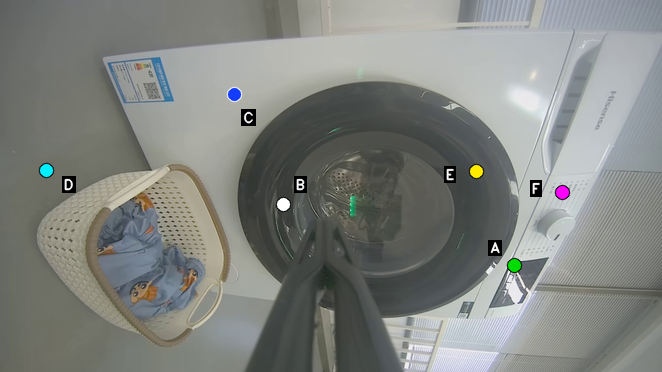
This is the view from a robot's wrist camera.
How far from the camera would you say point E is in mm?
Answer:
385 millimetres
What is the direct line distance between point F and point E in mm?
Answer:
178 millimetres
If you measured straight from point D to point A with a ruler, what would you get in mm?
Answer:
798 millimetres
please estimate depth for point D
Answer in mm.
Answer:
332 millimetres
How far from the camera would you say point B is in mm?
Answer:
471 millimetres
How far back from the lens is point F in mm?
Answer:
419 millimetres
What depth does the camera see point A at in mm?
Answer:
502 millimetres
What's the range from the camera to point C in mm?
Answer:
389 millimetres
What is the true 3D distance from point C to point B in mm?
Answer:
204 millimetres
